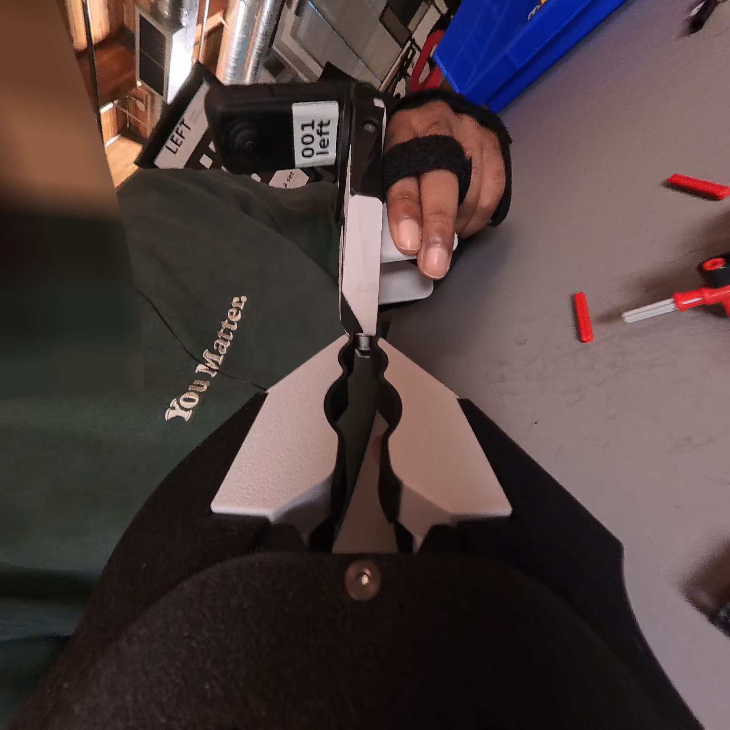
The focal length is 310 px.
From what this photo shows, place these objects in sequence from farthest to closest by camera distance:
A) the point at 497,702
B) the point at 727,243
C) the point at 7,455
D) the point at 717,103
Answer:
1. the point at 7,455
2. the point at 717,103
3. the point at 727,243
4. the point at 497,702

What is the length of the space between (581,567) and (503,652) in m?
0.023

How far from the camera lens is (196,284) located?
269 millimetres

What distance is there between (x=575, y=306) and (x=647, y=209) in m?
0.059

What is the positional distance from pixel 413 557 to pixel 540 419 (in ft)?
0.404

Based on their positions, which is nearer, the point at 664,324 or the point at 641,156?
the point at 664,324

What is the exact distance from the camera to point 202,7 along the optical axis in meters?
3.540

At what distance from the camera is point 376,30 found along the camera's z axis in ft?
15.079

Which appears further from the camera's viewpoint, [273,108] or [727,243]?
[273,108]

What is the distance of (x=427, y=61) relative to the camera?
3.235 feet

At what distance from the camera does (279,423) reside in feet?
0.277

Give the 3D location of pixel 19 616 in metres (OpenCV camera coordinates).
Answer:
(-0.192, 0.139, 0.170)

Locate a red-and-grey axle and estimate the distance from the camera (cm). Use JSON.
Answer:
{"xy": [671, 308], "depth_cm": 11.3}

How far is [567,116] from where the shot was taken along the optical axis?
25.7 centimetres

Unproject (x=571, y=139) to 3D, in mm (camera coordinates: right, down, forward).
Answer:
(160, -174, 237)

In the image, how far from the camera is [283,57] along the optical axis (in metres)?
4.911

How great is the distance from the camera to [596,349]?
0.143 m

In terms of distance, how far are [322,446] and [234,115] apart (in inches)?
8.05

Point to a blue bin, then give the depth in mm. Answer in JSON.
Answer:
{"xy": [513, 51], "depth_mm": 313}
